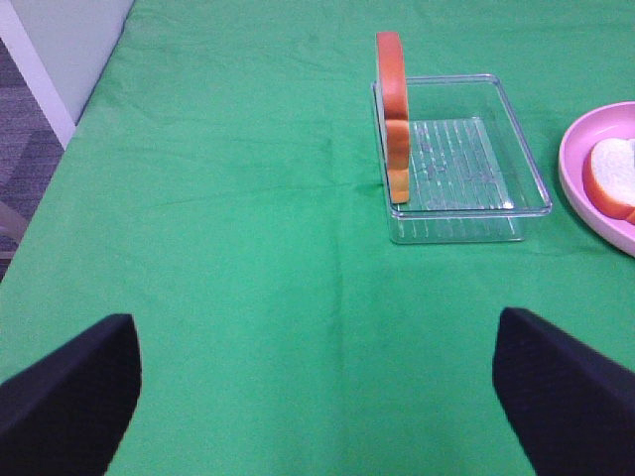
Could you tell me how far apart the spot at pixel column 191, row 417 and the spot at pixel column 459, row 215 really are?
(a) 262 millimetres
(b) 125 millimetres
a
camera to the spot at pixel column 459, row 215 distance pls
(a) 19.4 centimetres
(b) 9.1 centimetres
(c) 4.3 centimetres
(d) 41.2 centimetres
d
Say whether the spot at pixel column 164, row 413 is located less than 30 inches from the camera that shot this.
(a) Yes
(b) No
a
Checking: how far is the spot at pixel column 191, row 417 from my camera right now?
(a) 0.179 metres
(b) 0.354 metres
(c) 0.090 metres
b
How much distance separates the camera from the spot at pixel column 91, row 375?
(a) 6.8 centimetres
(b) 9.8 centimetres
b
